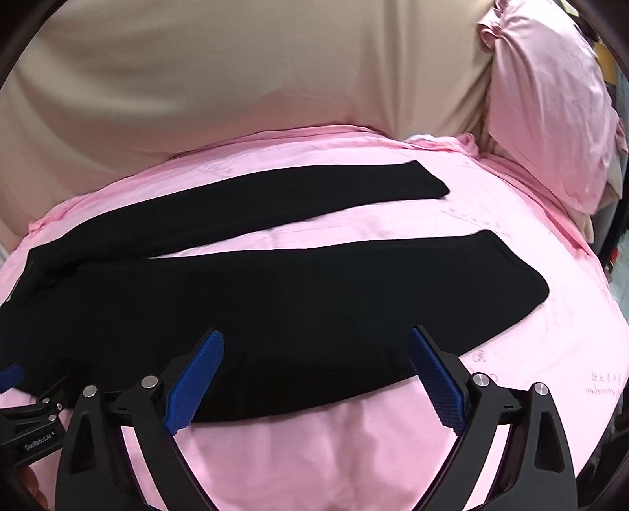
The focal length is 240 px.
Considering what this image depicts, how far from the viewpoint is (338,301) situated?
206 mm

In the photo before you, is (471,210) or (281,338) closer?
(281,338)

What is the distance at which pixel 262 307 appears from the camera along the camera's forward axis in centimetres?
20.2

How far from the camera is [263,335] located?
0.18m

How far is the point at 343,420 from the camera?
13.6 cm

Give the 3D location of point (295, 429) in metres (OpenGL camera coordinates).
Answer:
(-0.013, -0.113, -0.132)

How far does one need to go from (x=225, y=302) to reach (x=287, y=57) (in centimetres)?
46.4

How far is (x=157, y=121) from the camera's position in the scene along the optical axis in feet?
1.23

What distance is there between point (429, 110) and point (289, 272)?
1.808 ft

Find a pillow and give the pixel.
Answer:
[550,118]

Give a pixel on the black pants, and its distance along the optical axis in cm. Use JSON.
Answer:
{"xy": [275, 307], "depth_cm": 20.3}

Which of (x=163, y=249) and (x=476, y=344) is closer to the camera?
(x=476, y=344)

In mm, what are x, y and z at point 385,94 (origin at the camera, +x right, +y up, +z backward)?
(160, 380, -442)

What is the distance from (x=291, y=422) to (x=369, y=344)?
0.274ft

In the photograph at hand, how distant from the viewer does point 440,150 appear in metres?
0.51

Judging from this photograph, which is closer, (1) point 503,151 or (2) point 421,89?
(1) point 503,151

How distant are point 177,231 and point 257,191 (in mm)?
133

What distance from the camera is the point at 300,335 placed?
7.23 inches

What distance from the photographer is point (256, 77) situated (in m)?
0.37
